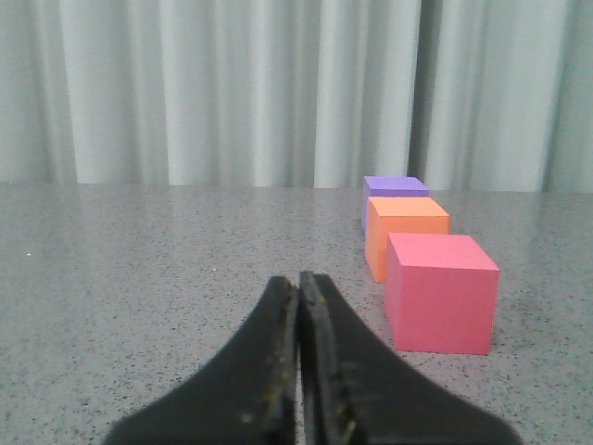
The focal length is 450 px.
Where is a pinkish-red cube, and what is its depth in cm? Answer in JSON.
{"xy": [441, 283], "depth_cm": 28.3}
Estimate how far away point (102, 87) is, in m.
0.689
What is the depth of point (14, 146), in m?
0.712
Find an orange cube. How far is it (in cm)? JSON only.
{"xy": [419, 213], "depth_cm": 38.1}
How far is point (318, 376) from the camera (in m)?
0.088
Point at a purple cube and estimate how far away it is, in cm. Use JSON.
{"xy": [377, 185], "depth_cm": 48.6}
